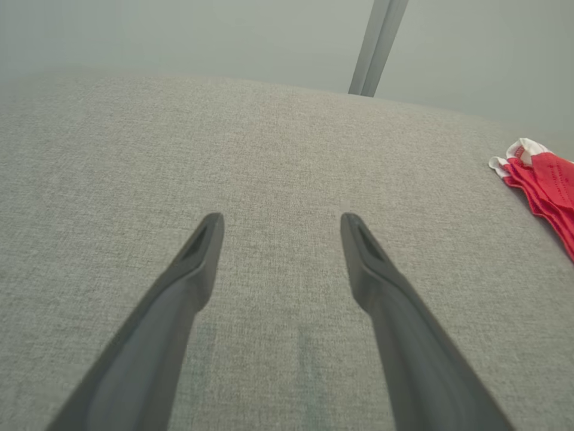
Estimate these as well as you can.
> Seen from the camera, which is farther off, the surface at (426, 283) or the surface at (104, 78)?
the surface at (104, 78)
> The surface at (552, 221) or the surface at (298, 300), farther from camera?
the surface at (552, 221)
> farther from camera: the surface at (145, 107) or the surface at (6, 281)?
the surface at (145, 107)
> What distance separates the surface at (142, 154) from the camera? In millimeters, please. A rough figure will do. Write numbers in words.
two hundred nineteen millimetres
